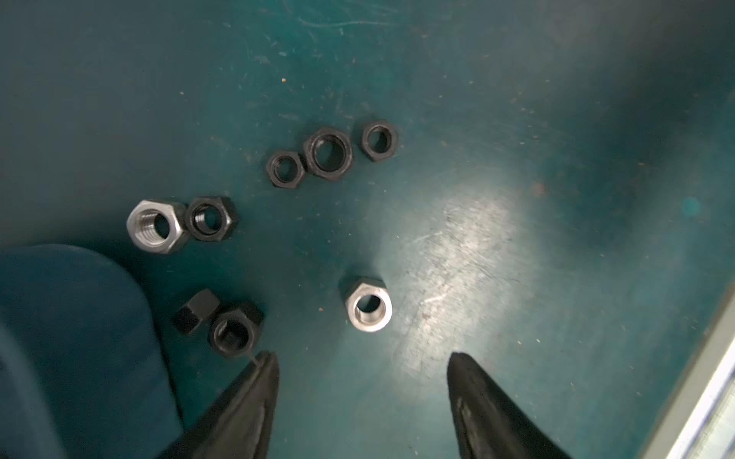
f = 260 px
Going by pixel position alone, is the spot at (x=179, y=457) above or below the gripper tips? below
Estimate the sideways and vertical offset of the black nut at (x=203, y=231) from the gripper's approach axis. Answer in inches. left: 3.1 inches, up: 1.1 inches
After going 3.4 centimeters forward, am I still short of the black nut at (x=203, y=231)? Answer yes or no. yes
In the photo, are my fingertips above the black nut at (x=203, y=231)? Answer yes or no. no
